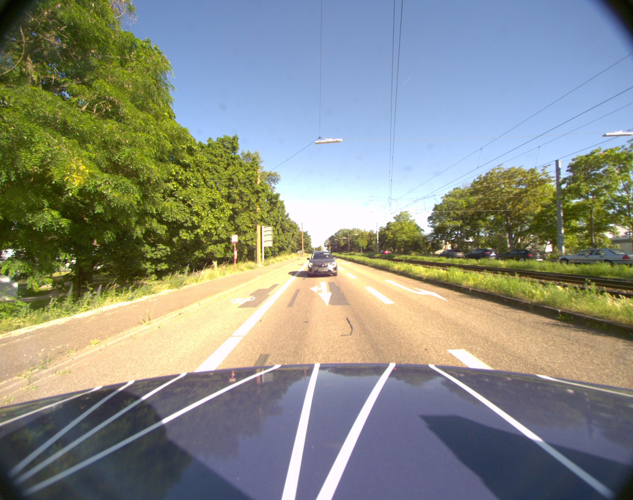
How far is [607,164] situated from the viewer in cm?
2096

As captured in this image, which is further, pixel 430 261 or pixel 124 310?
pixel 430 261

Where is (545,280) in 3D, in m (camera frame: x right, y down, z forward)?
(10.47, 1.27, 10.22)

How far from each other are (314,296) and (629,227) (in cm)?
3408

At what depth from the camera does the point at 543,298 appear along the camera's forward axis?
17.3ft

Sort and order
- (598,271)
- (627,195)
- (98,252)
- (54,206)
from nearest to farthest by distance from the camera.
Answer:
(54,206) < (98,252) < (598,271) < (627,195)

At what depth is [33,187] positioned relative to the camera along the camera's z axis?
16.1 ft

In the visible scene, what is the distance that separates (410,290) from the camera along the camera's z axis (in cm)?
868

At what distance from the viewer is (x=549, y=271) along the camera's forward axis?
12624 mm

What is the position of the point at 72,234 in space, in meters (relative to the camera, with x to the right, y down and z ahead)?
(-7.48, -0.55, 6.78)

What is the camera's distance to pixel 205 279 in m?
12.9

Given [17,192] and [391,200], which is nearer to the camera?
[17,192]

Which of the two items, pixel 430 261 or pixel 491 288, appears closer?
pixel 491 288

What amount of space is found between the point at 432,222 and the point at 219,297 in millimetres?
43486

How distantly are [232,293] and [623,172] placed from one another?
35692mm

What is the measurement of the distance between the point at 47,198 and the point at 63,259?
2.01 metres

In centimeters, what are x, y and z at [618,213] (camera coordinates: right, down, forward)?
(2783, -365, 2055)

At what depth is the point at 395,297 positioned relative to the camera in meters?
7.58

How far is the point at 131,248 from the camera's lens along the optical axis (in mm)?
8474

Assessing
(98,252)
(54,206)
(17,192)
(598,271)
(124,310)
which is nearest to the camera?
(17,192)

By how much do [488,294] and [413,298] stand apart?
2.10 metres

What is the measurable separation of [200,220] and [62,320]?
5395 millimetres

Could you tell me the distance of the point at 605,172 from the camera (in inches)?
779
